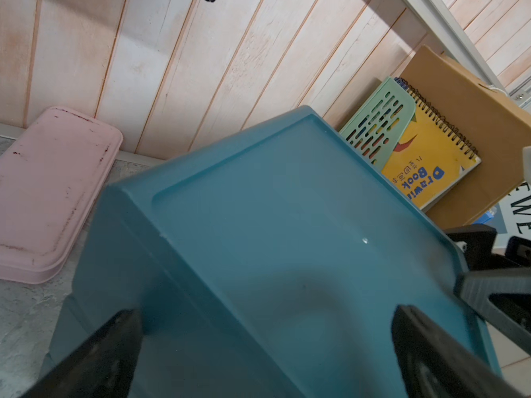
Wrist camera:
**How far must you still advance to be level with the flat pink case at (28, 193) (mm)?**
The flat pink case is 152 millimetres ahead.

**Lateral offset, tool tip to the flat pink case (mm)?**
From here, 225 millimetres left.

